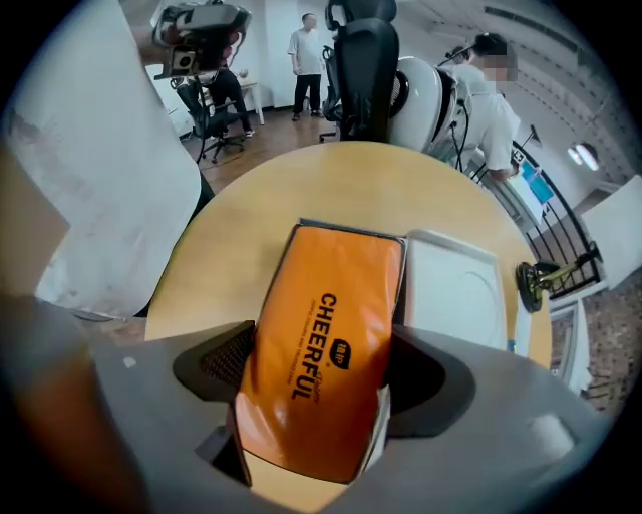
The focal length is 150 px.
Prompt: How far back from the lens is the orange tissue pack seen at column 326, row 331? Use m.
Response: 0.088 m

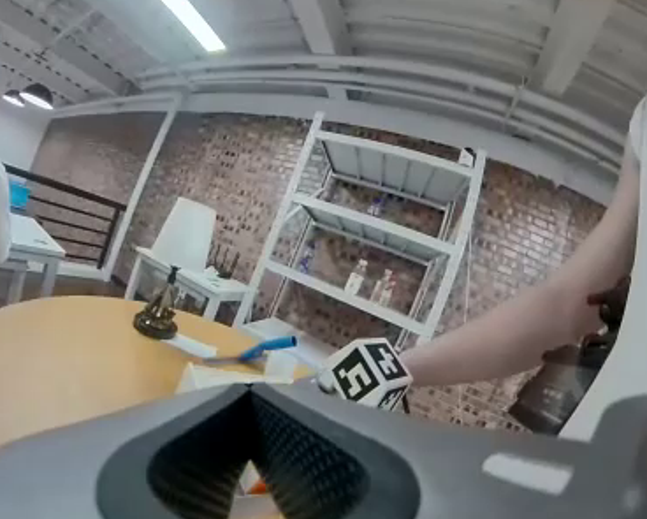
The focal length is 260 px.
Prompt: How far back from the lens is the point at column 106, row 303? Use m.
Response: 0.486 m

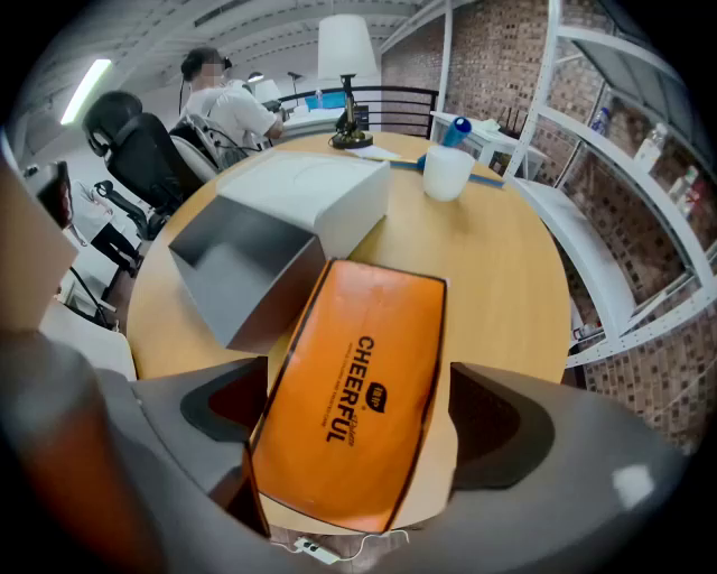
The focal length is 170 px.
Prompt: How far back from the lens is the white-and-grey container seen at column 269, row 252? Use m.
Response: 0.225 m

